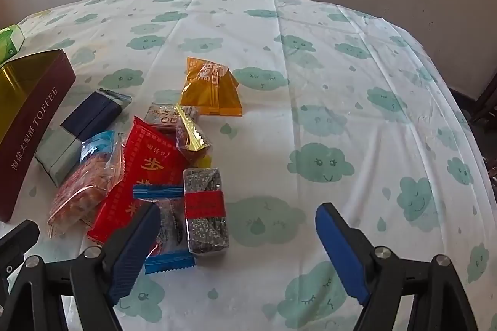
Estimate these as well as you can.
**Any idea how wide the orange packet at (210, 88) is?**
Roughly 5.6 cm

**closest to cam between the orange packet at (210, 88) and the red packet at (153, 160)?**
The red packet

